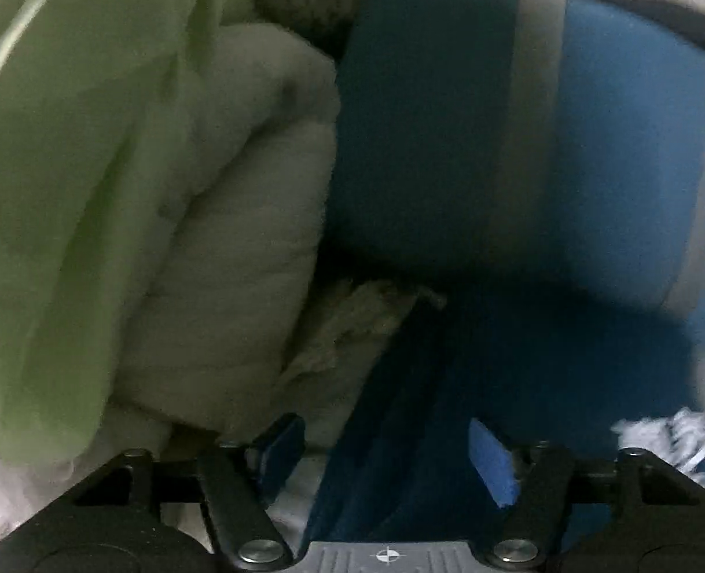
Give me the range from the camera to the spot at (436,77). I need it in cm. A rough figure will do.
30 centimeters
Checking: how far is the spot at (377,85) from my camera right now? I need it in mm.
313 millimeters
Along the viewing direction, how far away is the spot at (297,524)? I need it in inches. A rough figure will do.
8 inches
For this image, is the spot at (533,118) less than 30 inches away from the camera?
yes
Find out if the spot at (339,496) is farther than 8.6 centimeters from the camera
yes
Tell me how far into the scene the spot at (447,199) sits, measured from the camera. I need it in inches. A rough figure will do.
13 inches
